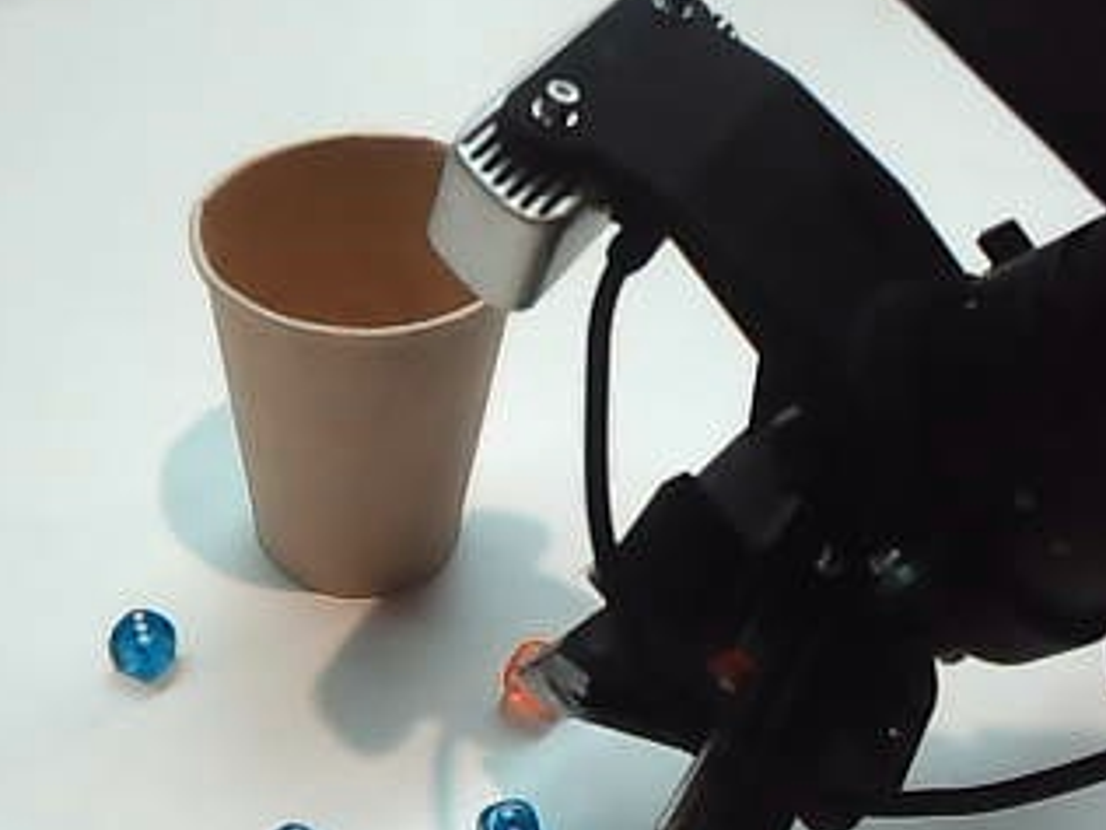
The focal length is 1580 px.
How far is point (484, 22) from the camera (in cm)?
59.6
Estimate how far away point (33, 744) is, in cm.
35.2
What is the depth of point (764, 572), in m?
0.258
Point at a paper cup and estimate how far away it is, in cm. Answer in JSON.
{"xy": [362, 351], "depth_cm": 32.1}
